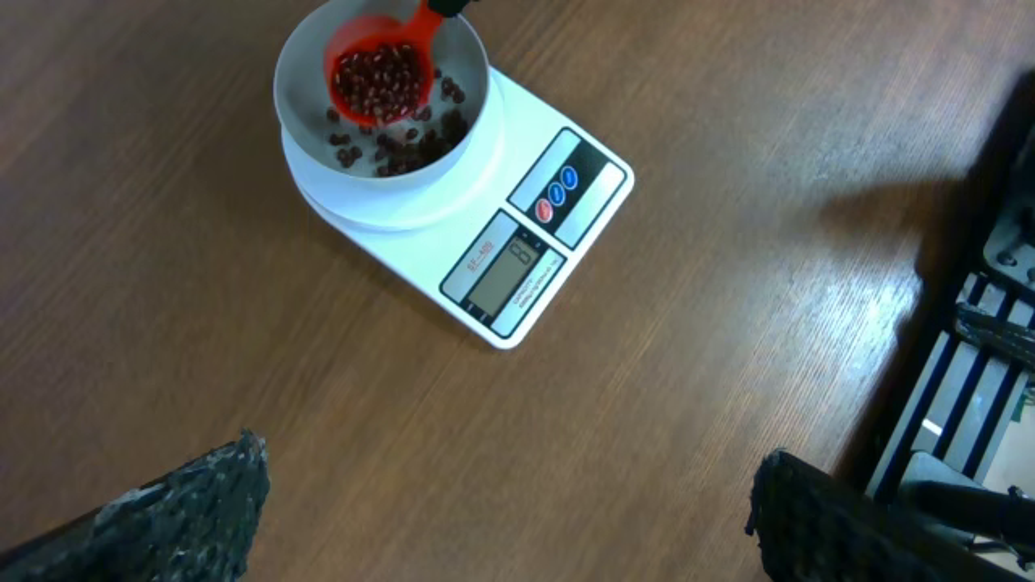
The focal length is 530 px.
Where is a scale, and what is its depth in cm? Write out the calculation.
Pixel: (487, 235)
Endpoints: (383, 262), (515, 84)
Size in pixels = √((515 - 383)² + (262 - 84)²) = 222 px
Real size ≈ 15.1 cm
Depth = focal length · real size / size in pixels = 530 · 15.1 / 222 = 36.0 cm
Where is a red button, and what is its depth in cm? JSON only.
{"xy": [544, 209], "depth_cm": 34.7}
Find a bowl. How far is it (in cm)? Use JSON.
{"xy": [458, 50], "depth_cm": 31.8}
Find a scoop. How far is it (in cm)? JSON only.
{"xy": [364, 33], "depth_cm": 26.7}
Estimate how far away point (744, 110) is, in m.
0.386
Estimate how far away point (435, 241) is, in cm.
33.6
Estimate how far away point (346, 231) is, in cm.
33.7
